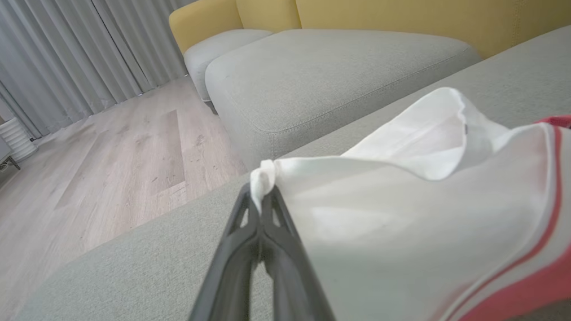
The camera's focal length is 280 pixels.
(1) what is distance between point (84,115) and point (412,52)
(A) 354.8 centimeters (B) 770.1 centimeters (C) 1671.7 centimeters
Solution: A
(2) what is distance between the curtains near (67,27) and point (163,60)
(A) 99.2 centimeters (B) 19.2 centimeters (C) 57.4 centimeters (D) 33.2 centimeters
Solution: A
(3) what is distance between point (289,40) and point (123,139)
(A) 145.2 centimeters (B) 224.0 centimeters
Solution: A
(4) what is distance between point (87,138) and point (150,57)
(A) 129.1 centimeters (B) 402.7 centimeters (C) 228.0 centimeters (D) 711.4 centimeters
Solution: A
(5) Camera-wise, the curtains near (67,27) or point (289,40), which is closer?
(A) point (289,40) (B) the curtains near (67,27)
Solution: A
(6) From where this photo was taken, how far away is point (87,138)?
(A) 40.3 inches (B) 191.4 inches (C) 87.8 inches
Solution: C
